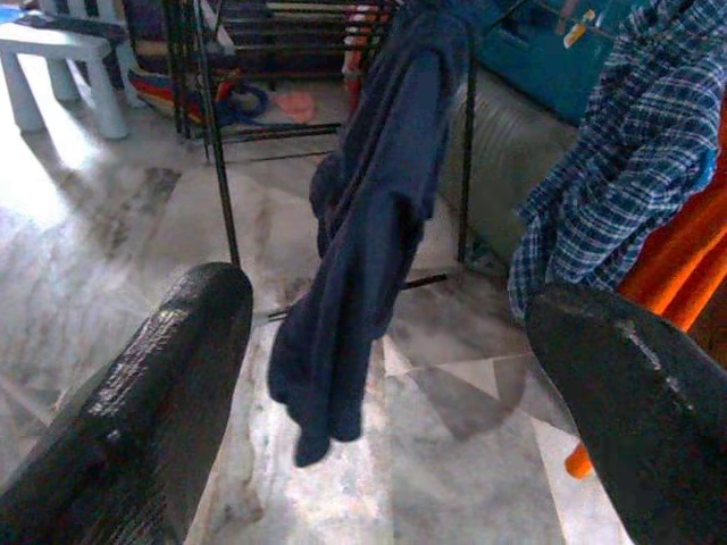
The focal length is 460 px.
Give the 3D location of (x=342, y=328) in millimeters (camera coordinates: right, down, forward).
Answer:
(-16, 39, 311)

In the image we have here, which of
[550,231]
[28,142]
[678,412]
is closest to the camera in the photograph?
[678,412]

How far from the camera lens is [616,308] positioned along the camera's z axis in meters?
0.08

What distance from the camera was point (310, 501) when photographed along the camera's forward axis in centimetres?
75.3

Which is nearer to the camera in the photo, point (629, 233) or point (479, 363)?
point (629, 233)

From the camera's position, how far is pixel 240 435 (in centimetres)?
81.3

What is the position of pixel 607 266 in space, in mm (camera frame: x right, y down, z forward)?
(264, -5, 503)

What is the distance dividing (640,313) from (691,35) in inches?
20.46

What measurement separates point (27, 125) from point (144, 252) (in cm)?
66.4

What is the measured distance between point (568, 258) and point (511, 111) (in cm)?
61.2

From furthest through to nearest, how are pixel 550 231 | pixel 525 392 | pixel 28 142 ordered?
pixel 28 142 > pixel 525 392 > pixel 550 231

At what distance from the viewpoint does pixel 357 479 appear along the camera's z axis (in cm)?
78.7

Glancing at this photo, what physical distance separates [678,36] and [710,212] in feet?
0.60

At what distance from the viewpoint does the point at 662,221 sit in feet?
1.49

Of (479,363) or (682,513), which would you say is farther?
(479,363)

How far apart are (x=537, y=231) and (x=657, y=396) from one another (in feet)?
1.83

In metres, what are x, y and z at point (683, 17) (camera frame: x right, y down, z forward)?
(0.316, -0.252, 0.457)

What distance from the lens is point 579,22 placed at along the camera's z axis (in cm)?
83.5

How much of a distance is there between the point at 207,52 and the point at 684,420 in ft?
2.72

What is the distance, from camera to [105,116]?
4.459 feet

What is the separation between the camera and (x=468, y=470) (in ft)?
2.72

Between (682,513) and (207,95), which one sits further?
(207,95)

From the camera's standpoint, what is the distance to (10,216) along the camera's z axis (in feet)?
3.68
